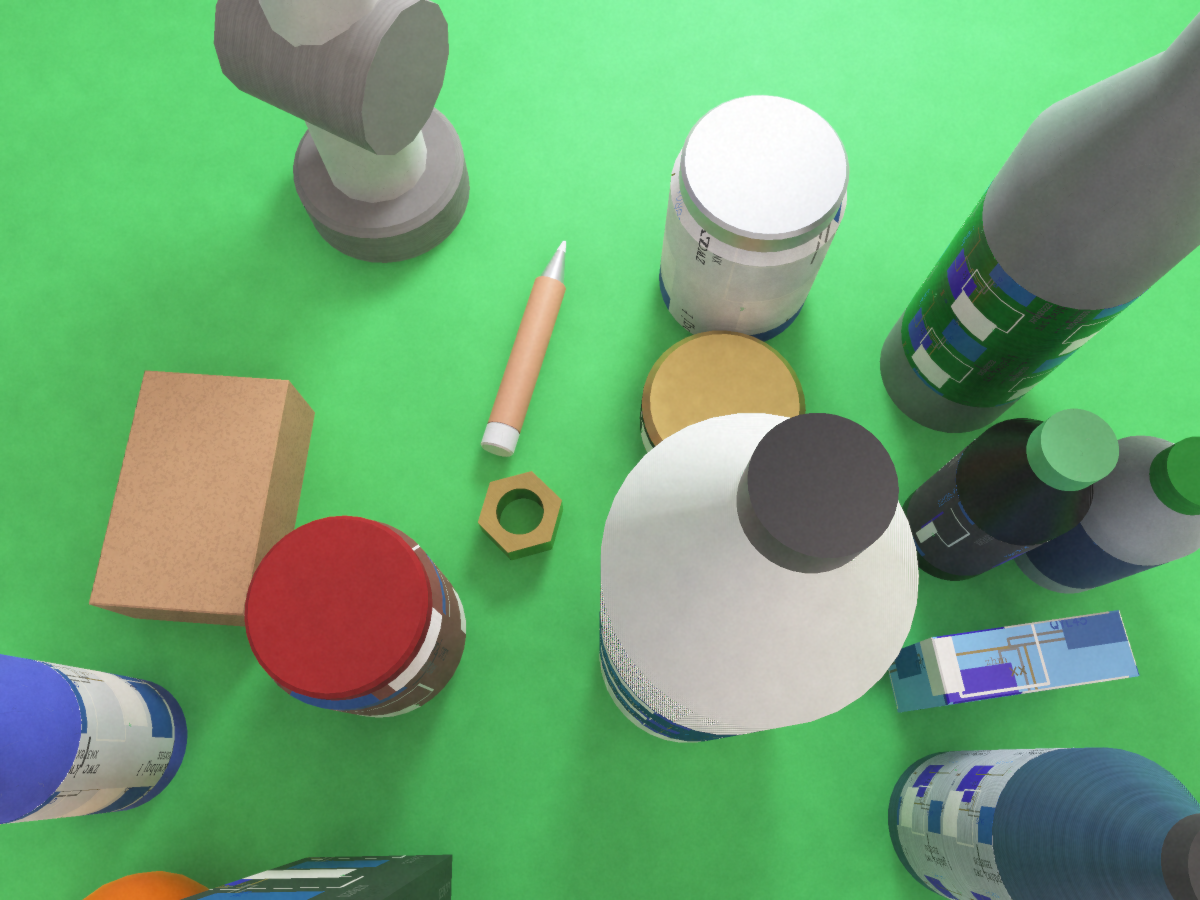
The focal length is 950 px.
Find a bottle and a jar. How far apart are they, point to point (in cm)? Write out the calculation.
Bottle: at (1127, 519), depth ≈ 40.7 cm
Jar: at (751, 215), depth ≈ 43.0 cm
Difference across the image ≈ 20.8 cm
Depth difference = 43.0 − 40.7 = 2.3 cm
Distance = √(difference across the image² + depth difference²) = √(20.8² + 2.3²) = 20.9 cm
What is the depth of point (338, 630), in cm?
38.6
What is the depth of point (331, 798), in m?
0.462
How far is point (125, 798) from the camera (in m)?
0.432
